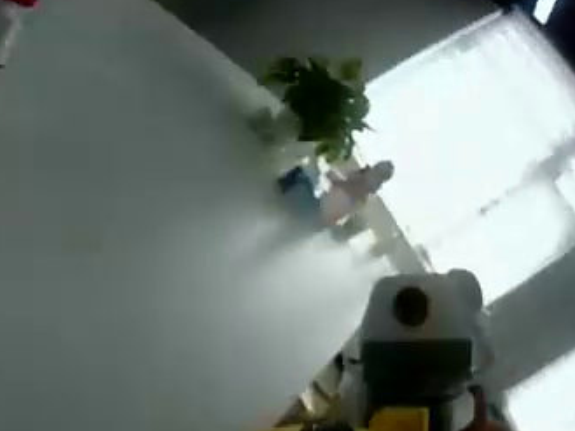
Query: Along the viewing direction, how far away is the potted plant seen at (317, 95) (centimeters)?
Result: 107.5 cm
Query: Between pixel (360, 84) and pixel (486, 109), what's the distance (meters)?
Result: 1.433 m
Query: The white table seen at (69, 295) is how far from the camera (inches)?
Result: 9.8 in
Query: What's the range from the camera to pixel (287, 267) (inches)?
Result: 26.0 in
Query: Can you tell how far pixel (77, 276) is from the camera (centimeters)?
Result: 26.9 cm
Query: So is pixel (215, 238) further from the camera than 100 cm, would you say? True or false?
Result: false
